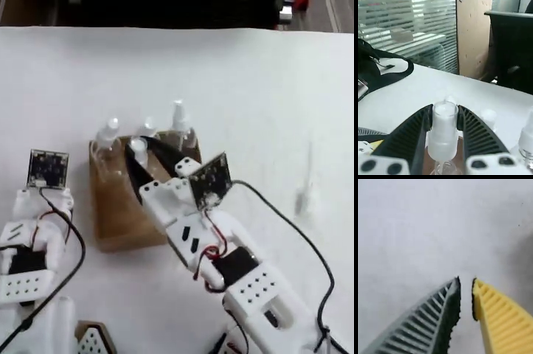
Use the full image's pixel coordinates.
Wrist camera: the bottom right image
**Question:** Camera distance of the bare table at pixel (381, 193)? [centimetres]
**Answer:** 26.1 centimetres

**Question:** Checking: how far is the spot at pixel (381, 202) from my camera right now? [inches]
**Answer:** 10.1 inches

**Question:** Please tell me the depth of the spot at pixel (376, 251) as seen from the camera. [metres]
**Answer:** 0.233 metres

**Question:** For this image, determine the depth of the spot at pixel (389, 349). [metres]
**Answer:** 0.090 metres

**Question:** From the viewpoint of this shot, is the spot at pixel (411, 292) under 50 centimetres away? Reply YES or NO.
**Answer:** YES

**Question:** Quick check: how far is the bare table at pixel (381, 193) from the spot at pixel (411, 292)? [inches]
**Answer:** 4.4 inches

